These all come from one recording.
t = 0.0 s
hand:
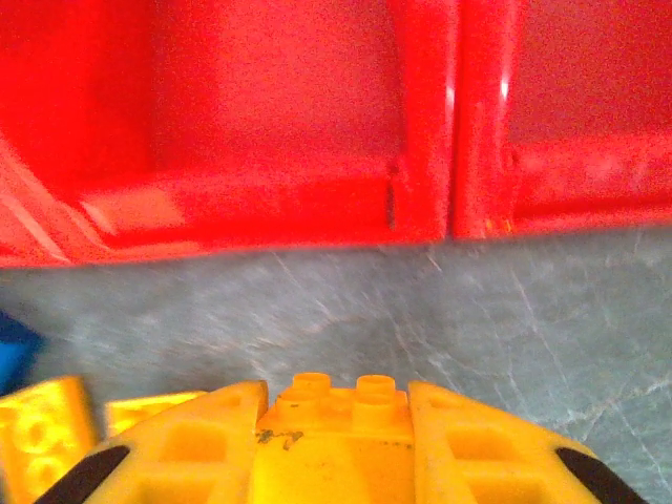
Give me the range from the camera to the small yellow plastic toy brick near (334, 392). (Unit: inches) 3.3
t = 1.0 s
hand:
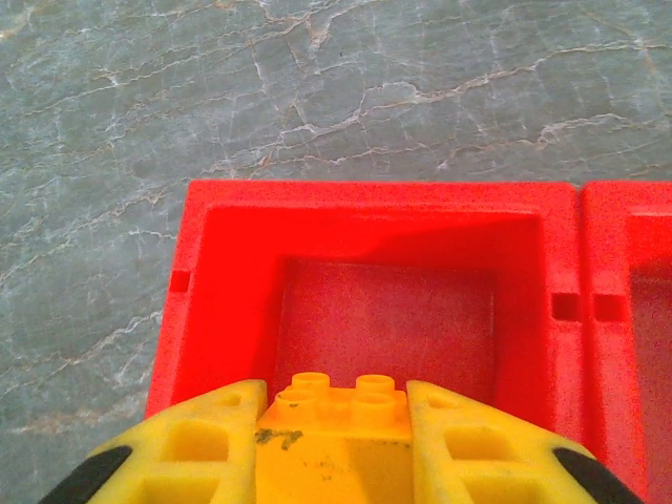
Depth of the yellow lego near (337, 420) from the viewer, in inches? 2.9
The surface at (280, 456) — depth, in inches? 2.8
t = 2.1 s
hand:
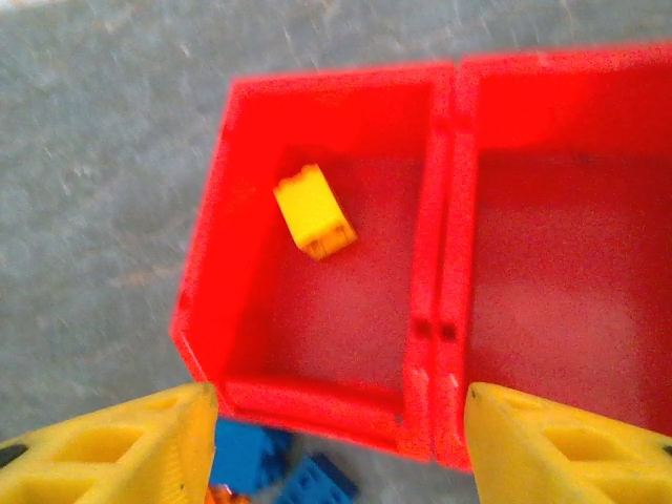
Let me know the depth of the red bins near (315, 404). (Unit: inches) 7.8
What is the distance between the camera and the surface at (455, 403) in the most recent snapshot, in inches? 6.2
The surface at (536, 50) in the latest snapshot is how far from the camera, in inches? 10.3
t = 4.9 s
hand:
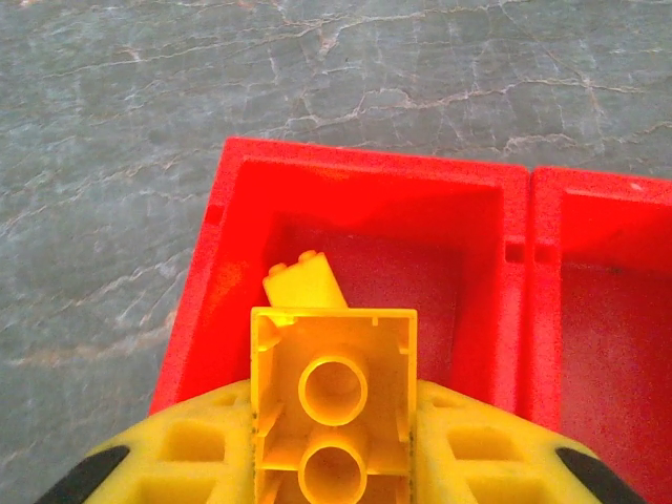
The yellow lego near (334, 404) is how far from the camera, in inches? 3.3
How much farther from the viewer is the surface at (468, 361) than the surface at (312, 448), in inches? 3.6
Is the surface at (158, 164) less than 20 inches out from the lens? yes
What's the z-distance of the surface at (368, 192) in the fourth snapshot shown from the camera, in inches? 6.9
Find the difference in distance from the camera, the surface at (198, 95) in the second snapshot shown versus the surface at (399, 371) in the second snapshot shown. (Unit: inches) 2.6
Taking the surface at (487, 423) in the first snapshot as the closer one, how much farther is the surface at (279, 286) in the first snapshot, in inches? 3.3
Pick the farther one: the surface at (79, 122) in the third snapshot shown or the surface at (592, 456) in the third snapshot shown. surface at (79, 122) in the third snapshot shown
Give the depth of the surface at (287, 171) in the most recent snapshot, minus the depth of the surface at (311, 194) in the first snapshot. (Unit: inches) 2.2
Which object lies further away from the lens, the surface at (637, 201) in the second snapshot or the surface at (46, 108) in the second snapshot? surface at (46, 108) in the second snapshot
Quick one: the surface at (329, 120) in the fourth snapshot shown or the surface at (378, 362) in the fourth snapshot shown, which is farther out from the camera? surface at (329, 120) in the fourth snapshot shown
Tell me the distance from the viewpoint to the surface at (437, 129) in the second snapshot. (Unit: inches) 8.3
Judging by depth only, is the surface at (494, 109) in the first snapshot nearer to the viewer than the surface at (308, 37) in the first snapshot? yes
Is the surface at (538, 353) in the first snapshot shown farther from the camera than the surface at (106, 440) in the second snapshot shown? no
